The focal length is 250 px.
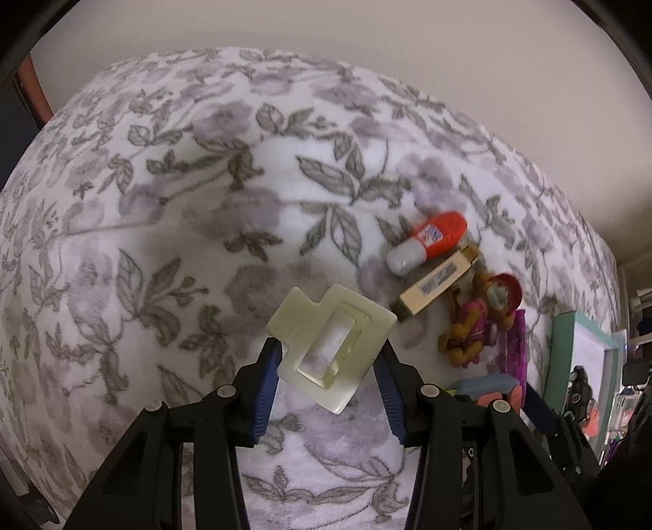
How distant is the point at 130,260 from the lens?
0.139 metres

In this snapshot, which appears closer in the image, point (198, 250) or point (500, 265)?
point (198, 250)

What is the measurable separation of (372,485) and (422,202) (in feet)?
0.707

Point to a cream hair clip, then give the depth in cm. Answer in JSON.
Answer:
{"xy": [332, 347], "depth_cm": 10.8}

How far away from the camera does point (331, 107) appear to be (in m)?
0.210

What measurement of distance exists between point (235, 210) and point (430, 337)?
16.0 cm

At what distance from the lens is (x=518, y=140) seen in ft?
0.822

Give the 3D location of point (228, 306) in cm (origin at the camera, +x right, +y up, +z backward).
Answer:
(-5.9, -1.6, -14.5)

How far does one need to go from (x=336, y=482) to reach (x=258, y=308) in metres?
0.125

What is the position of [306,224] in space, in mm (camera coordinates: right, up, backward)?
(-13, 38, -166)

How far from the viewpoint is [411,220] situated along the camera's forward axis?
0.181 metres

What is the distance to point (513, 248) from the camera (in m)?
0.193

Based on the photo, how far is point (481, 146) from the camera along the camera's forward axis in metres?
0.233

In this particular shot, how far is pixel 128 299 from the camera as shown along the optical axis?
13.3cm

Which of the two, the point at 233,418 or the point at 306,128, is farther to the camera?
the point at 306,128

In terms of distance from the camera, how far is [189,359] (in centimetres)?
13.2

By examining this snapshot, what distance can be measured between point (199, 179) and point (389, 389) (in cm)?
18.9

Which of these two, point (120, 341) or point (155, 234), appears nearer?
point (120, 341)

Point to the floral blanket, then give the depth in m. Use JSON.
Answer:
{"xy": [162, 244], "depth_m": 0.148}
